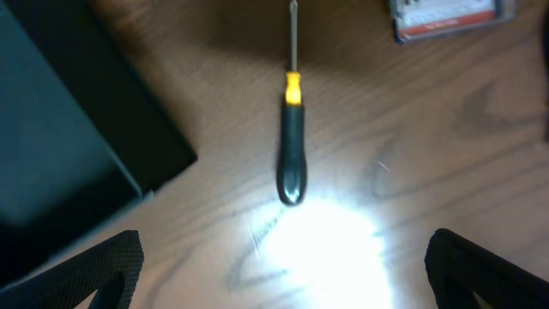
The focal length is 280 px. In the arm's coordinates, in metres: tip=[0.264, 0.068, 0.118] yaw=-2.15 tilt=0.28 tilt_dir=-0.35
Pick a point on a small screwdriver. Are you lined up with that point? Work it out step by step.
Small screwdriver: pixel (292, 162)
Spot straight below the gripper: (282, 176)
Error right in the picture ≈ 0.007 m
Error up in the picture ≈ 0.011 m
Picture right, in the arm's axes = (cos(yaw), sin(yaw)) = (cos(-2.15), sin(-2.15)) = (-0.547, -0.837)
Picture up, in the arm's axes = (-sin(yaw), cos(yaw)) = (0.837, -0.547)
Move = error right * picture right + error up * picture up = 0.007 * (-0.547, -0.837) + 0.011 * (0.837, -0.547) = (0.005, -0.012) m
New position = tip + move = (0.264, 0.068) + (0.005, -0.012) = (0.269, 0.056) m
Distance to move = sqrt(0.005^2 + (-0.012)^2) = 0.013 m
Lined up (within 0.02 m)? 0.013 < 0.02, so yes
